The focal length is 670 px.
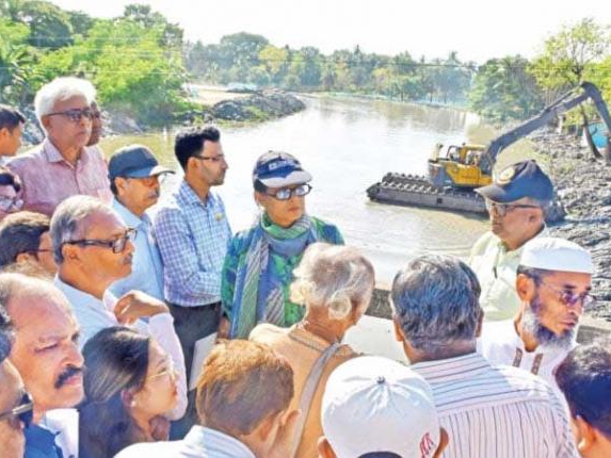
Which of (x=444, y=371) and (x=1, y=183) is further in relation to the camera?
(x=1, y=183)

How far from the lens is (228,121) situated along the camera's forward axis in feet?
176

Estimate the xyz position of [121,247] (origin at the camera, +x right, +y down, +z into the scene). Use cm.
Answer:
(-67, 7, 239)

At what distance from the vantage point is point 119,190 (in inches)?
126

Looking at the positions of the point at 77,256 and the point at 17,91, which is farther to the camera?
the point at 17,91

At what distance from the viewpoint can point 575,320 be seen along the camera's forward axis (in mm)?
2456

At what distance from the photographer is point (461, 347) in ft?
6.28

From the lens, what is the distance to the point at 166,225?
317 centimetres

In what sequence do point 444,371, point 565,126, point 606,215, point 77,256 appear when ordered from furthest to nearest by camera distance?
point 565,126 → point 606,215 → point 77,256 → point 444,371

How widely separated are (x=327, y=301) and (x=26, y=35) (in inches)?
2002

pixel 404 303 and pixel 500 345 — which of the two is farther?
pixel 500 345

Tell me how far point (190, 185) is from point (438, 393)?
1884mm

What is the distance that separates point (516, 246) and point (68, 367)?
2.11 meters

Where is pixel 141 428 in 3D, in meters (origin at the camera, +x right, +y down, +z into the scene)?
(-0.51, 0.63, 2.07)

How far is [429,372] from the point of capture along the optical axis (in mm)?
1861

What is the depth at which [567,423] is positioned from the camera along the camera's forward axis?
74.0 inches

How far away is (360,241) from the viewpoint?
68.5ft

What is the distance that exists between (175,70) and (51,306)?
173 feet

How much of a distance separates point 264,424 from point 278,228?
1.39m

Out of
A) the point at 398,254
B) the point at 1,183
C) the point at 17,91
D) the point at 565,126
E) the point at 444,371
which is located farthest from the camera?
the point at 565,126

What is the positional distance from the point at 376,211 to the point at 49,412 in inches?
885

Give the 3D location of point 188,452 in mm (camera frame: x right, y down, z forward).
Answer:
(-273, 519, 1539)

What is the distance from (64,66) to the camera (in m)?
41.2
